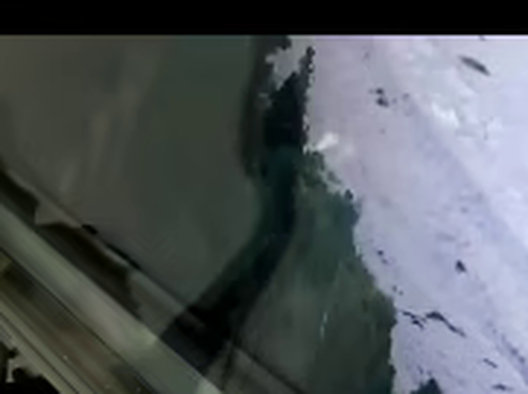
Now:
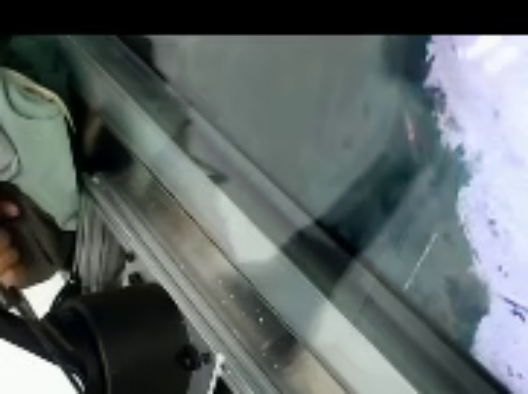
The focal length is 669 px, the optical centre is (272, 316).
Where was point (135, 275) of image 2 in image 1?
[18, 371]
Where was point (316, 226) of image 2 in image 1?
[189, 313]
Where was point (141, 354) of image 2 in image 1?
out of view
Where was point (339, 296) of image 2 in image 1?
[214, 372]
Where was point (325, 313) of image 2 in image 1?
[202, 390]
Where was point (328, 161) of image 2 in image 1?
[192, 255]
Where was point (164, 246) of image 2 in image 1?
[47, 341]
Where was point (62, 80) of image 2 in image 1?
out of view
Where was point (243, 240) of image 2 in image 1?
[122, 330]
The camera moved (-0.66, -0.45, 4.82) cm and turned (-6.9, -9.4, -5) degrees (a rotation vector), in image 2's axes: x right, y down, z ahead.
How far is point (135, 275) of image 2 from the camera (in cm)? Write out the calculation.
Match in image 1: (18, 371)
Lens distortion: small
Without the rotation = (18, 371) rotated by (6.9, 9.4, 5) degrees = (137, 273)
Parallax in x = 137 - 135 = 2 px, too small to triangulate
Estimated depth ≈ 57.2 cm
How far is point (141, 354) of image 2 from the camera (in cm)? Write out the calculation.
Match in image 1: out of view, so can't triangulate
Estimated depth ≈ 51.2 cm
